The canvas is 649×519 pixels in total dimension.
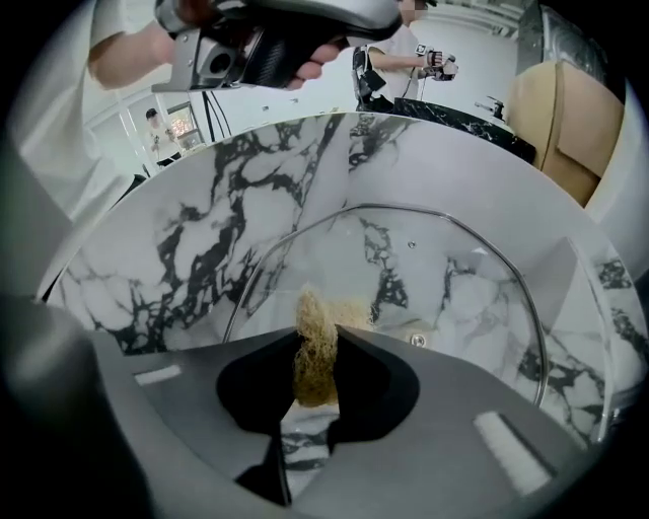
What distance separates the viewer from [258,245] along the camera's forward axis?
0.132 metres

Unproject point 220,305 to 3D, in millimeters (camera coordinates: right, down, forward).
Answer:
(-93, 47, 118)

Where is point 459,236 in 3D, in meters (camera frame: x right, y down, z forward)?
(0.192, -0.023, 0.174)

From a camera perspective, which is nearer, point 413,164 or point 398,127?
point 398,127

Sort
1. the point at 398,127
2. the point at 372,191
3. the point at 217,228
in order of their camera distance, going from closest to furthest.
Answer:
the point at 217,228
the point at 398,127
the point at 372,191

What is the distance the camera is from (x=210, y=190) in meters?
0.077

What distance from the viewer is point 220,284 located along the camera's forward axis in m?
0.111

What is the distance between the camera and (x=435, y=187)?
0.155 meters

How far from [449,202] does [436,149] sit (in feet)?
0.220

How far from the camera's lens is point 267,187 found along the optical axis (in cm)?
11.3

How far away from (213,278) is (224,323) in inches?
2.31

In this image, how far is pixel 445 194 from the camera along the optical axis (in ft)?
0.499

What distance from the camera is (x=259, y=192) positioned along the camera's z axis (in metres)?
0.109

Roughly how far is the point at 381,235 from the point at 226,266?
215 millimetres

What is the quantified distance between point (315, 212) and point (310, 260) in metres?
0.065

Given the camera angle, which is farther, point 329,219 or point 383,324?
point 329,219

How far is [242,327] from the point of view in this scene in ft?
0.503
